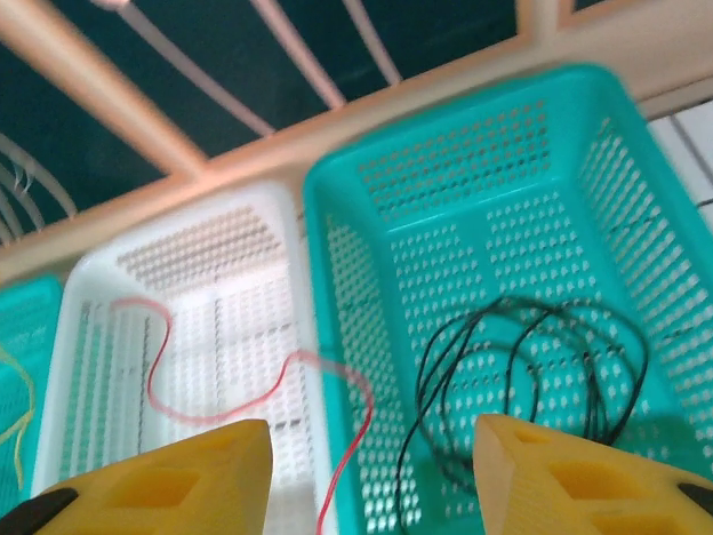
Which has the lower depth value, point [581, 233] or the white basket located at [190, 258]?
point [581, 233]
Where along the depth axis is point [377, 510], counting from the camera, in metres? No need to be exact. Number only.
0.30
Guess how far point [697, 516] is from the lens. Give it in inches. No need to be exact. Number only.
2
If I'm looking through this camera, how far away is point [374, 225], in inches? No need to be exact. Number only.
18
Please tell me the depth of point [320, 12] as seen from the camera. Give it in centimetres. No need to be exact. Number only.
34
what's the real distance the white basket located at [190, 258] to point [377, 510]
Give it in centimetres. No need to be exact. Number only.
32
